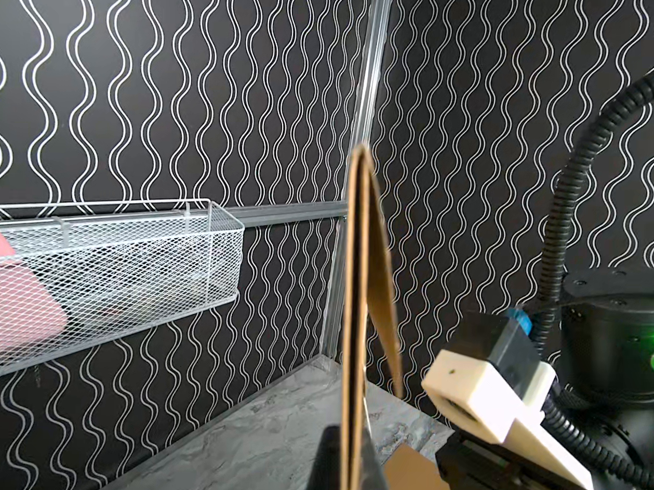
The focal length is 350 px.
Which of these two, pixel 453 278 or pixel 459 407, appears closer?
pixel 459 407

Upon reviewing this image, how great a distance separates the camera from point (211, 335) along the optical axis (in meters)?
0.697

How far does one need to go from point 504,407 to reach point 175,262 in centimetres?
39.3

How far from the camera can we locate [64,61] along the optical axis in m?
0.434

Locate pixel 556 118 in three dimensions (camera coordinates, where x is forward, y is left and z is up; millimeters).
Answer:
(618, -425, 219)

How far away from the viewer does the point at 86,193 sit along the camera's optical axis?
479mm

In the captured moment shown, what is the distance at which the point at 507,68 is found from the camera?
66.6 cm

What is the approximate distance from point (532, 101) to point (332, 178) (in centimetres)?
45.8

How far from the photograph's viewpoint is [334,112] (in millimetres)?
834

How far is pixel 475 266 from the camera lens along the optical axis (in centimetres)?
74.6

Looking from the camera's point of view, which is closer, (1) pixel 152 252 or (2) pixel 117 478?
(1) pixel 152 252

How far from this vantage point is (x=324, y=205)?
850 mm

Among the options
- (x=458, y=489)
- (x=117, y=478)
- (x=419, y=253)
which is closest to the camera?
(x=458, y=489)

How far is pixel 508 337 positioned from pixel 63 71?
1.754 ft

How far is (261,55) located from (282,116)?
109 mm

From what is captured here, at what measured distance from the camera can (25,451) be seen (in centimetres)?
48.7

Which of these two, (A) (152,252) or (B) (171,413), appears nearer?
(A) (152,252)

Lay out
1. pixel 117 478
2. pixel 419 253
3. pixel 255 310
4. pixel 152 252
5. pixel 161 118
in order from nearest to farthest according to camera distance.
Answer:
pixel 152 252 → pixel 161 118 → pixel 117 478 → pixel 255 310 → pixel 419 253

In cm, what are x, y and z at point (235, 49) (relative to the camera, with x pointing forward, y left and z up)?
(60.1, 15.0, 30.6)

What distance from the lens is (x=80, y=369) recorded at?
525 millimetres

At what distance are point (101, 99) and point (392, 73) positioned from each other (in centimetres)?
61.9

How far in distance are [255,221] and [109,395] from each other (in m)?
0.347

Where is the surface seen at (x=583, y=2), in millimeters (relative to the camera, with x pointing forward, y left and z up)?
(574, -442, 390)
